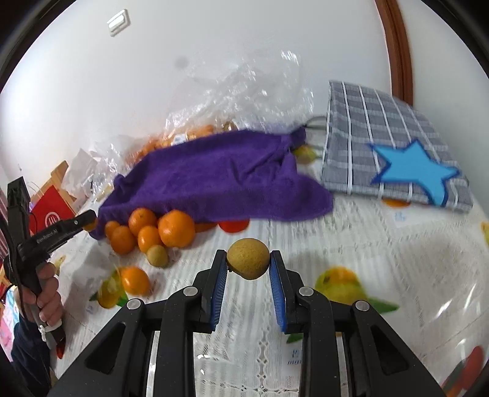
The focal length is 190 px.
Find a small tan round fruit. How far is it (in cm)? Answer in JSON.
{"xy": [248, 262], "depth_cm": 10.6}
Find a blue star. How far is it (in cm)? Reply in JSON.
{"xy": [394, 152], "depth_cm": 21.0}
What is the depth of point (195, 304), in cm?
7.0
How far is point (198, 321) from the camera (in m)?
0.062
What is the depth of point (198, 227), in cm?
22.7
